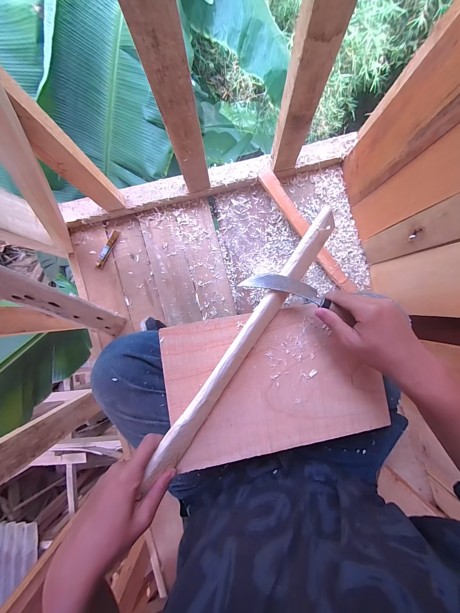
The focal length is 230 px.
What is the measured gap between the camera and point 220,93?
2156mm

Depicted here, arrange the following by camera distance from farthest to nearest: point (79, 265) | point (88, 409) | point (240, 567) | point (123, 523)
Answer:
point (79, 265), point (88, 409), point (123, 523), point (240, 567)

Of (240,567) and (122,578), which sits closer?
(240,567)

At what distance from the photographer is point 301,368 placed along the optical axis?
1.142ft

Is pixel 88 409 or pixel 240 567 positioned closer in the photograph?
pixel 240 567

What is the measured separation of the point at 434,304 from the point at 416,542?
13.18 inches

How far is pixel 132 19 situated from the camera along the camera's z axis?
223 mm

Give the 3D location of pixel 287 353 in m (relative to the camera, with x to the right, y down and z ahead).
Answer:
(0.086, 0.071, 0.346)

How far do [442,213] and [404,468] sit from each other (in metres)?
0.618

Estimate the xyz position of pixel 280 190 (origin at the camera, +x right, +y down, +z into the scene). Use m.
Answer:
(0.116, -0.265, 0.526)

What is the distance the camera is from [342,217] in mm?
567

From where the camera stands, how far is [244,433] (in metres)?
0.334

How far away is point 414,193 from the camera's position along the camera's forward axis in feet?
1.266

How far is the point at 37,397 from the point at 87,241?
0.659m

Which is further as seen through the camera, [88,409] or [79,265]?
[79,265]

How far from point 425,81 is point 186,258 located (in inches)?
19.73

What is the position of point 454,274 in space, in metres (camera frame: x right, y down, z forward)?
(0.344, -0.049, 0.352)

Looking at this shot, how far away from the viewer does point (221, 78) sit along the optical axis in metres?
2.069

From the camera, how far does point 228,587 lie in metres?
0.198

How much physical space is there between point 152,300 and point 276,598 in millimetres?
526

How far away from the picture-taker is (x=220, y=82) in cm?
209.6

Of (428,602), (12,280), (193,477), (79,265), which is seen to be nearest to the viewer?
(428,602)

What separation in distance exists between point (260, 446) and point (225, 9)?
1536mm
